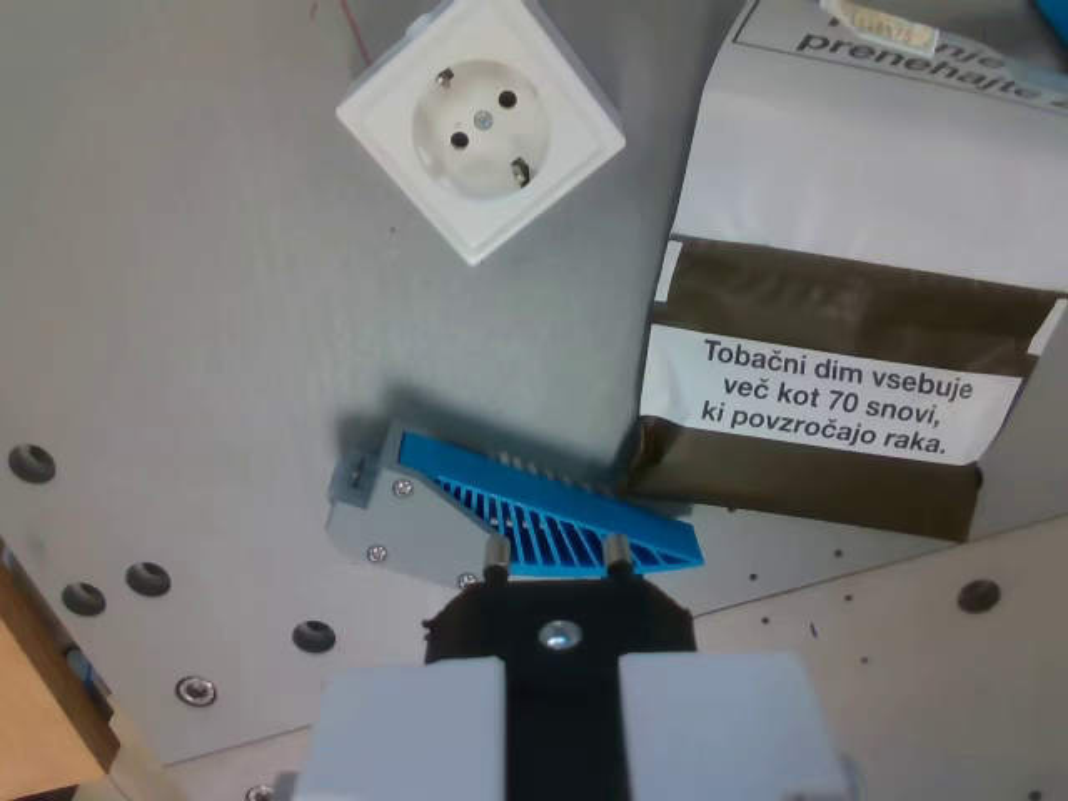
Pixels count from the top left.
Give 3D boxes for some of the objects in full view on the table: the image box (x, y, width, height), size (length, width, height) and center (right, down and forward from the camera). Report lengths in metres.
- brown tobacco pouch: [622, 240, 438, 302]; [0.141, 0.102, 0.016]; [0.111, -0.003, 0.384] m

